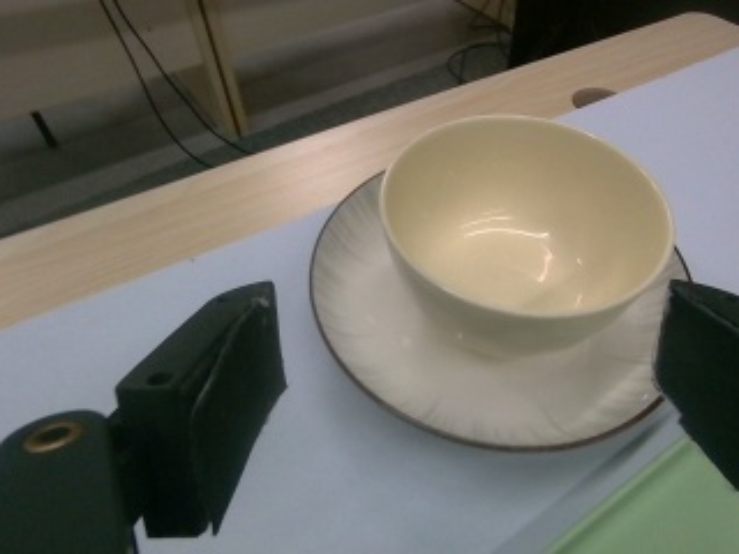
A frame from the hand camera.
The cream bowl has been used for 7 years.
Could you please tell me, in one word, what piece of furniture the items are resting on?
Table
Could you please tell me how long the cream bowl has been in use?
The cream bowl has been used for 7 years.
Let me check the distance from the saucer at x=391, y=382 to point x=497, y=88.
approx 31.8 cm
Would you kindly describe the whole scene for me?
A cream bowl sits on a white plate with a dark rim, on a light wooden table partly covered by a pale bluish sheet. Two dark gripper fingers reach in from the left and right, and part of a light green object shows at the lower right. Behind the table, some dark cables hang down near the floor.
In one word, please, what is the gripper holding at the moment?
Nothing
Range to point x=497, y=88?
43.2 cm, roughly.
